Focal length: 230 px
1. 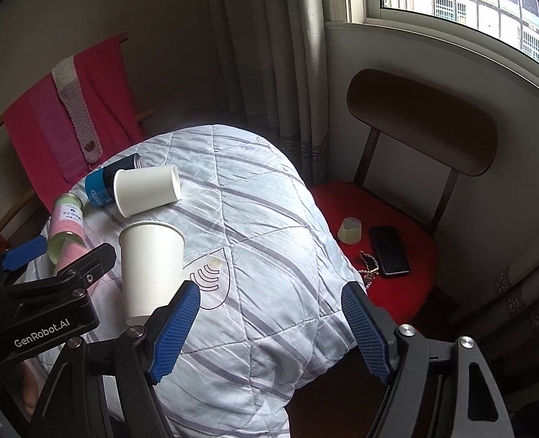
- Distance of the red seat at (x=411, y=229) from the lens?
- 56 centimetres
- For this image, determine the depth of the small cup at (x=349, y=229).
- 55 centimetres
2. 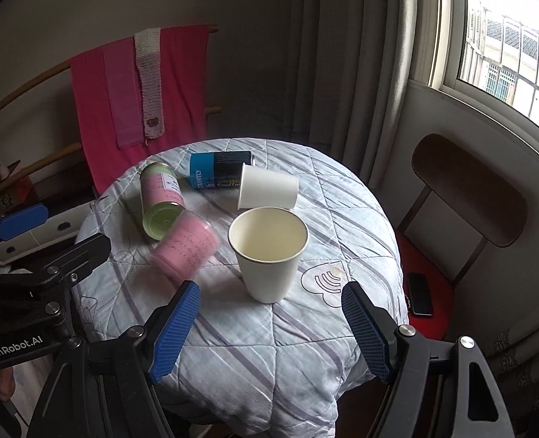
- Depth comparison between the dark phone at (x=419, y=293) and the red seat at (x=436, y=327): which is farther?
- the dark phone
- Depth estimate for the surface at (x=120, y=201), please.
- 38 centimetres
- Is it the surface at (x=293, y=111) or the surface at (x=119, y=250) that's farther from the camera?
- the surface at (x=293, y=111)
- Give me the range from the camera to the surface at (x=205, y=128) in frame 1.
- 49 centimetres
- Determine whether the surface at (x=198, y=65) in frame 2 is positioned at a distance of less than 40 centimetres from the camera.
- nope
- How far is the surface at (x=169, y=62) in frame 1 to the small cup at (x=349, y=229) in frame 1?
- 139 centimetres
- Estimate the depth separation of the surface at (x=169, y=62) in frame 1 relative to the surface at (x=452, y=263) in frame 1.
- 49 centimetres
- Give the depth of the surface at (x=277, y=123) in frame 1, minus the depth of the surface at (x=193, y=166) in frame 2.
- 57 centimetres
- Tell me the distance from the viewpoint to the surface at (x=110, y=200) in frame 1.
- 33 centimetres
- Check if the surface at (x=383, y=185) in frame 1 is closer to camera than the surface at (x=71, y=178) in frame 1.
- yep
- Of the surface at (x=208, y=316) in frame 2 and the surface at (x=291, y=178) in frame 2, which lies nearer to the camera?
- the surface at (x=208, y=316) in frame 2
